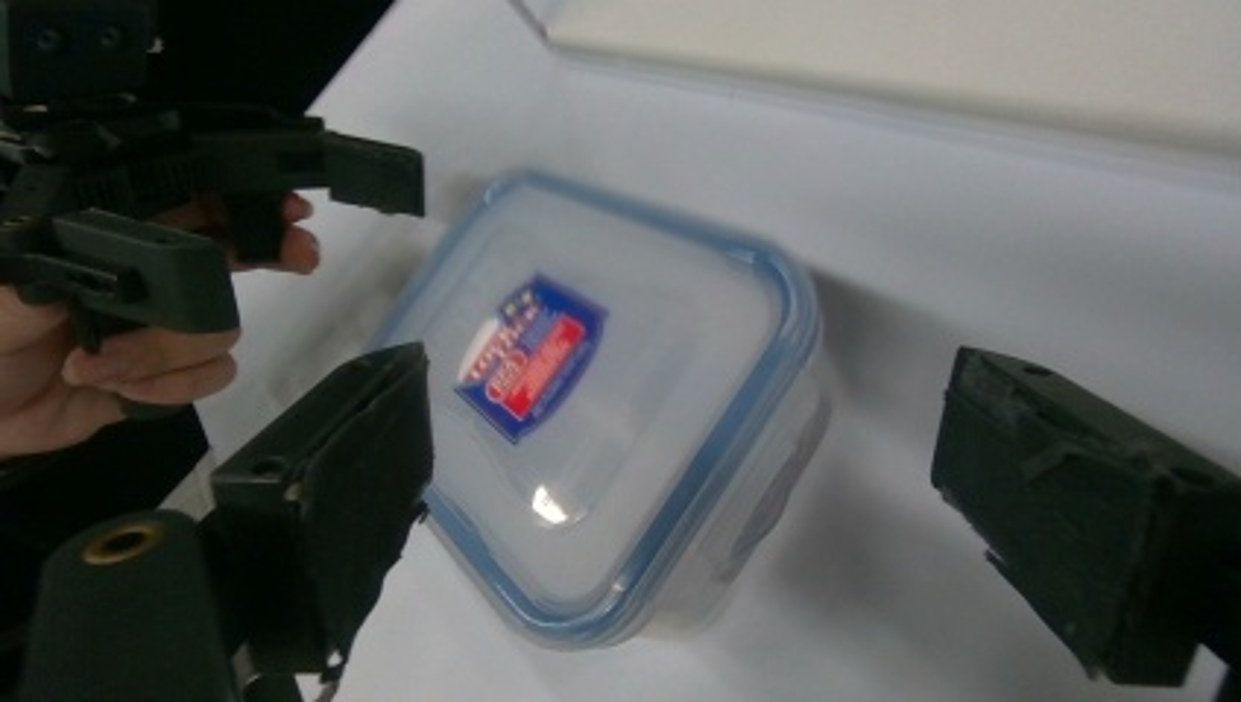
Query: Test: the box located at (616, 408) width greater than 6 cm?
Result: yes
